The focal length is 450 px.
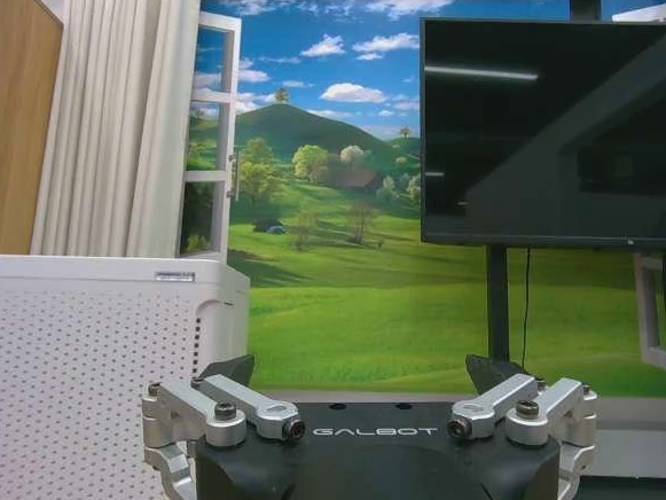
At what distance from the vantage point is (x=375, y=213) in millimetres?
1313

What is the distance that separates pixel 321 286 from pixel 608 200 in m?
0.747

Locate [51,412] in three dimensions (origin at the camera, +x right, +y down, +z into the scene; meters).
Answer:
(-0.470, 0.271, 0.746)

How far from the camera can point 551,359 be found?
121.6 cm

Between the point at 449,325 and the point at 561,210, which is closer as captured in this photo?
the point at 561,210

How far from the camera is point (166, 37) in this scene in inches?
51.34

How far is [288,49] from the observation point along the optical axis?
142.1 cm

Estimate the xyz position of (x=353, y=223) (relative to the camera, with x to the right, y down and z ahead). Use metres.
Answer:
(0.060, -0.077, 1.312)

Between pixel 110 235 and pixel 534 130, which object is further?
pixel 110 235

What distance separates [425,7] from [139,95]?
907 millimetres

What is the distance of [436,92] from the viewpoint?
3.521 feet

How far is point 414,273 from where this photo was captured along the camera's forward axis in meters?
1.277

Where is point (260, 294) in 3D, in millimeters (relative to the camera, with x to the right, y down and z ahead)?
(-205, 127, 1289)

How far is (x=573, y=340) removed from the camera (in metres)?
1.221

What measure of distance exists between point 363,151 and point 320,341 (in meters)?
0.568

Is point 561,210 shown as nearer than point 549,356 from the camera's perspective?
Yes

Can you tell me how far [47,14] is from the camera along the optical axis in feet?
4.068

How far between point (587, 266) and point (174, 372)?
3.651ft

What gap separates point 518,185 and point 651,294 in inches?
22.15

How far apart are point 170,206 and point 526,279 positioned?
1.005 metres

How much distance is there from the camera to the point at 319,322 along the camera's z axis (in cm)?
126.7
